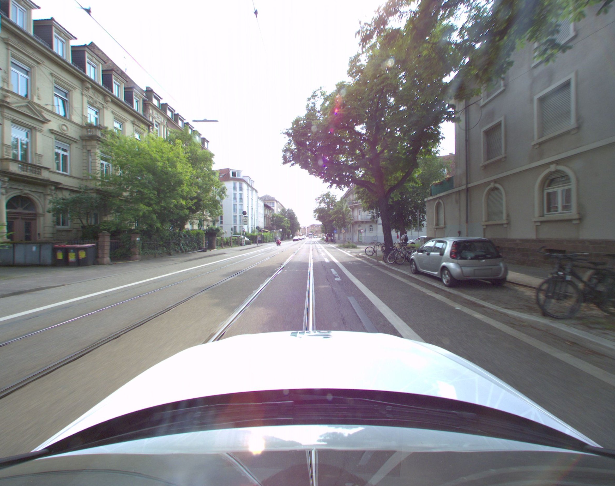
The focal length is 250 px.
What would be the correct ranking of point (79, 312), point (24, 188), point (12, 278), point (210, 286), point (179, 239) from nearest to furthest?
point (79, 312) < point (210, 286) < point (12, 278) < point (24, 188) < point (179, 239)

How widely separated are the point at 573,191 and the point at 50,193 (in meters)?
26.8

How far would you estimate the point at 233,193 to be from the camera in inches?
2449

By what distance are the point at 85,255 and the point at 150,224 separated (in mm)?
7063

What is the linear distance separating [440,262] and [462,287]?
973mm

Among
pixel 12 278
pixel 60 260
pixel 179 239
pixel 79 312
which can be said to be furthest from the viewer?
pixel 179 239

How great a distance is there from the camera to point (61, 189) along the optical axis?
17158 millimetres

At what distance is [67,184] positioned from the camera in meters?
17.6

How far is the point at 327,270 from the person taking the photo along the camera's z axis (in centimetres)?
1130

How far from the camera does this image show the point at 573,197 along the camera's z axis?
28.1 ft

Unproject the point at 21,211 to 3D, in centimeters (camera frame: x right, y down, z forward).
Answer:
(-1706, -186, 1502)

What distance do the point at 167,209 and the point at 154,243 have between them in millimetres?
2604

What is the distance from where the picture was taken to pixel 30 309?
554cm

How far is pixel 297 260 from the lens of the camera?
1624cm

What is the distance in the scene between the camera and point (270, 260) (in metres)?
15.9

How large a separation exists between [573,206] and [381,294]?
7.81 m

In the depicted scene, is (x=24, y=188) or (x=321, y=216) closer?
(x=24, y=188)

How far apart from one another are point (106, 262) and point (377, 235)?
43.1 meters

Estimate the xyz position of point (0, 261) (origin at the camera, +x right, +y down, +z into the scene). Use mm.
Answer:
(-11023, 641, 9079)

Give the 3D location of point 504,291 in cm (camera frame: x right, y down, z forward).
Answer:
(517, 126, 670)

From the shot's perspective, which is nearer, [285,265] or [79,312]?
[79,312]

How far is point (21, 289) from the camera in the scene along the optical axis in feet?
25.2

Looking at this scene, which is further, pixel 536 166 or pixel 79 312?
pixel 536 166
